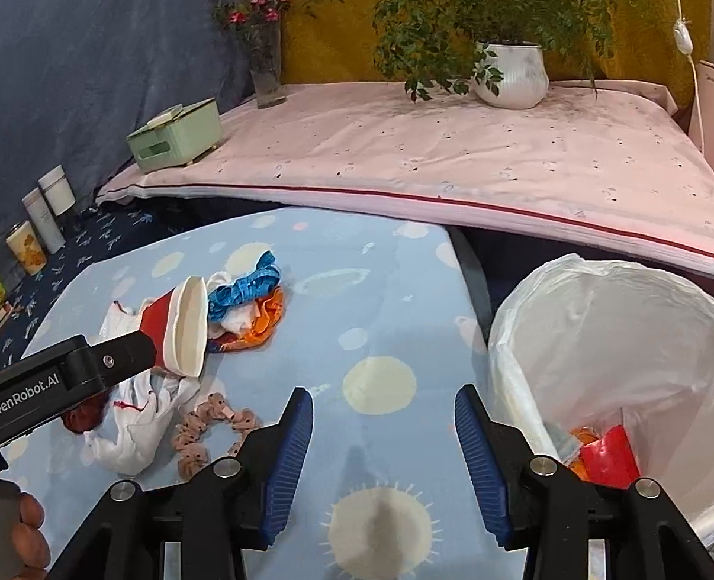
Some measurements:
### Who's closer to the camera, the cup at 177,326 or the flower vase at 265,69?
Closer: the cup

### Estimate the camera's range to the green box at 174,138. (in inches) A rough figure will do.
25 in, roughly.

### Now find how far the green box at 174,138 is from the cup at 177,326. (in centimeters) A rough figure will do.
I get 53 cm.

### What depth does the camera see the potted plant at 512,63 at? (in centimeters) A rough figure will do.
Around 55 cm.

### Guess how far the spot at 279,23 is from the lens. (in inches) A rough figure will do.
The camera is 37 in from the spot at 279,23.

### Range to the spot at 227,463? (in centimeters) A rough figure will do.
Maybe 8 cm.

